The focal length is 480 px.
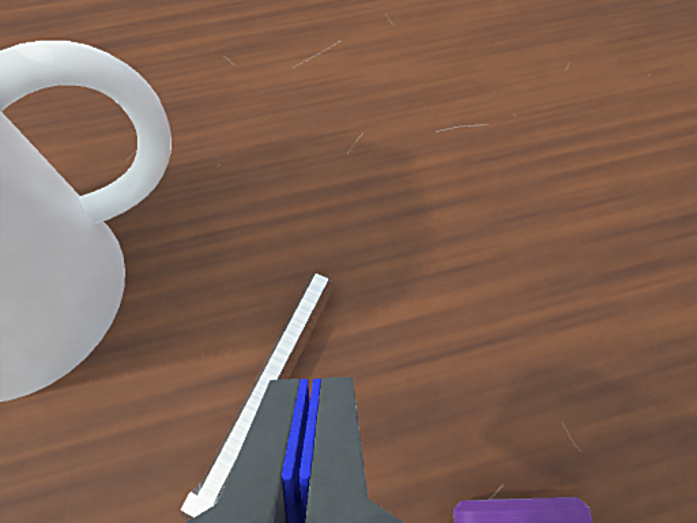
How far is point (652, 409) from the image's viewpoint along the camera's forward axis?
0.512 ft

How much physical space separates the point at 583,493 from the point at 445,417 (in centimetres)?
4.6

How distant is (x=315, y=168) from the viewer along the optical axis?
195 mm

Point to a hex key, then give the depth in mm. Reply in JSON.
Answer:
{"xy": [271, 369], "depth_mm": 152}

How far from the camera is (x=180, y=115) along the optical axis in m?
0.206

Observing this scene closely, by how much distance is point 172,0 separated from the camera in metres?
0.236

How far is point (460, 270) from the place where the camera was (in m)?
0.176

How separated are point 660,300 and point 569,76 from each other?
10.8 centimetres

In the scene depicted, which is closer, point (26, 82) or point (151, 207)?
point (26, 82)

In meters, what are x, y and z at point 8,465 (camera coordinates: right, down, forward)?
(-0.105, 0.063, 0.148)

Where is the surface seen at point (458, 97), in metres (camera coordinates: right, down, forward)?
(0.048, -0.072, 0.211)

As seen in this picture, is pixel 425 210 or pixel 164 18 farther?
pixel 164 18

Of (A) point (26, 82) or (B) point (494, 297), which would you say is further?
(B) point (494, 297)

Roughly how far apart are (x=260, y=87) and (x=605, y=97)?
153mm

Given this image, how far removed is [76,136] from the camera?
20.1cm

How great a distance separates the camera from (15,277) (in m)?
0.120

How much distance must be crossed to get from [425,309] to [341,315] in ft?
0.099

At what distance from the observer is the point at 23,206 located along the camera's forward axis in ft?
0.389
